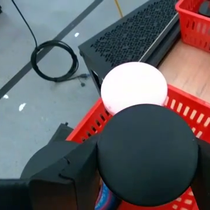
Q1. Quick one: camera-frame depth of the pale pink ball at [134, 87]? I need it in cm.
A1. It's 12.2cm away.

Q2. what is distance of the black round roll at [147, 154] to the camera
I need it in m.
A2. About 0.080m from the camera.

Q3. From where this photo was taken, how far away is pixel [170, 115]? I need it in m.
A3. I'd estimate 0.086m.

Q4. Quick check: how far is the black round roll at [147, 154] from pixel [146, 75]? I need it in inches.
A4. Approximately 2.4in.

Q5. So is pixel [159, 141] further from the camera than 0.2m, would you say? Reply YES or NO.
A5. NO

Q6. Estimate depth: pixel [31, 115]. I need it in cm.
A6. Roughly 130.9cm from the viewpoint.

